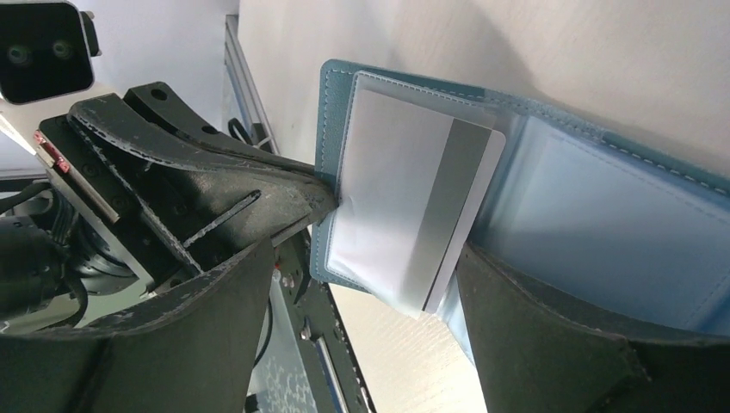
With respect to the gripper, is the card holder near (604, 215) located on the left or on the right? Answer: right
